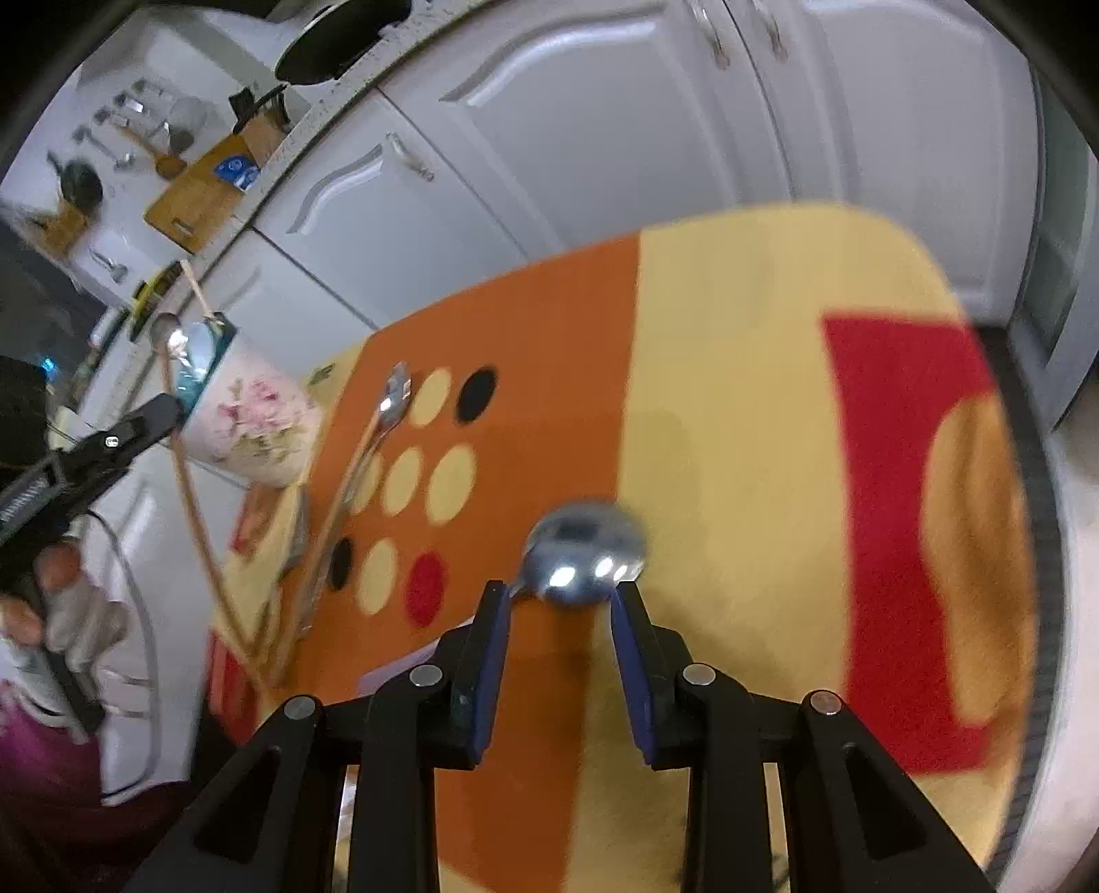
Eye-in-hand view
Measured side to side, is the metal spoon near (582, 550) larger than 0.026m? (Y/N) Y.
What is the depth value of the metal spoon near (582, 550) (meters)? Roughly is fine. 0.14m.
